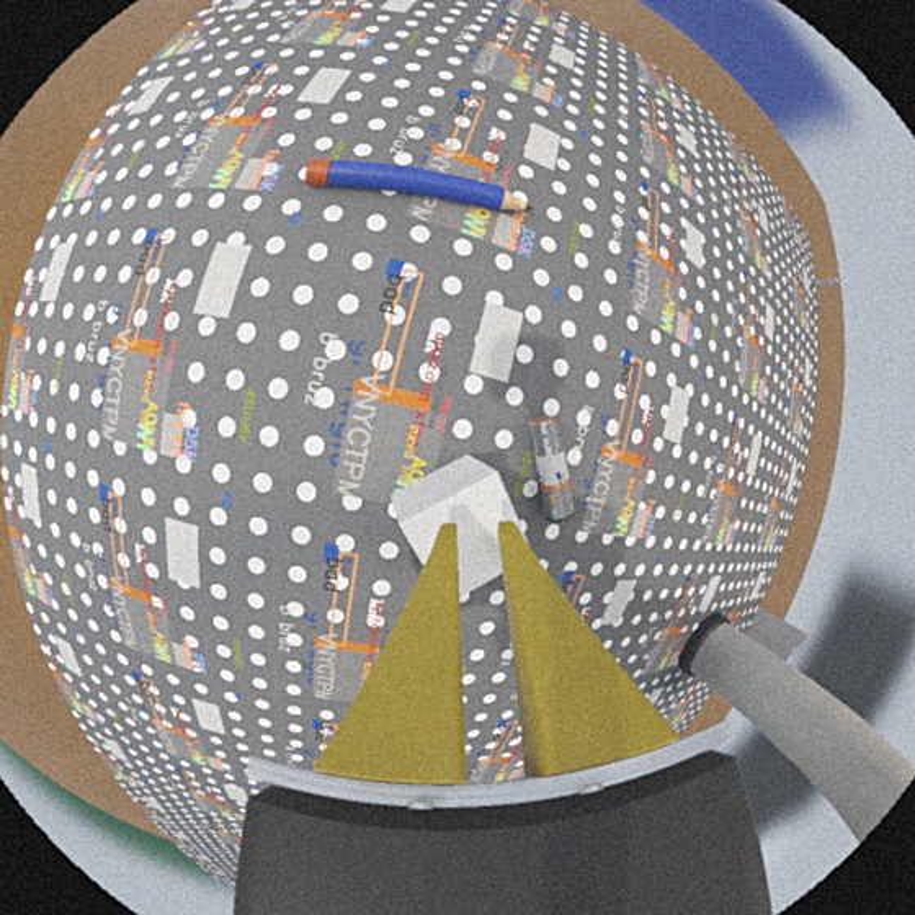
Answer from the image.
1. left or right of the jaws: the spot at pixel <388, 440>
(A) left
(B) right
A
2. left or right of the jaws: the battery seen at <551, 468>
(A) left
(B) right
B
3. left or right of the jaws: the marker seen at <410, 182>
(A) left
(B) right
A
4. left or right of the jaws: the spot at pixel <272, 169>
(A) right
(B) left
B
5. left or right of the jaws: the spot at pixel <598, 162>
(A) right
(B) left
A
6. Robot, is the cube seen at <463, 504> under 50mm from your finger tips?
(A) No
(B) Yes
B
